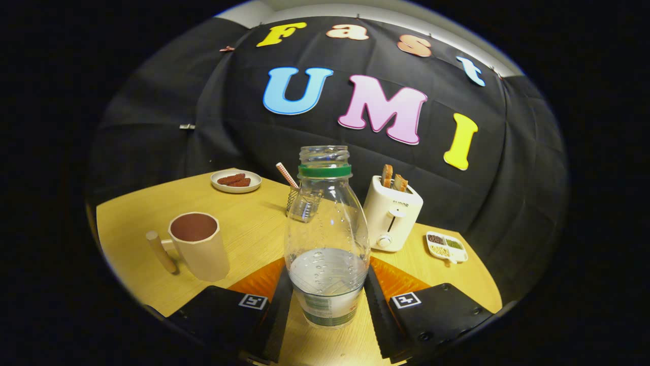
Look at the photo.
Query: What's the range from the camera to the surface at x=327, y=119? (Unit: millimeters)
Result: 642 mm, roughly.
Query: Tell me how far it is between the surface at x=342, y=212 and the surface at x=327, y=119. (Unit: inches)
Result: ~25.5 in
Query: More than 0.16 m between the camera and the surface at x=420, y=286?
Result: no
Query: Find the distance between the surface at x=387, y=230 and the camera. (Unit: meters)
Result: That's 0.341 m.
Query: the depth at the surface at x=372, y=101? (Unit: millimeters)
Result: I'd say 586 mm.
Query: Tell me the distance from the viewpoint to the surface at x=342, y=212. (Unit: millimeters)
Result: Around 99 mm.
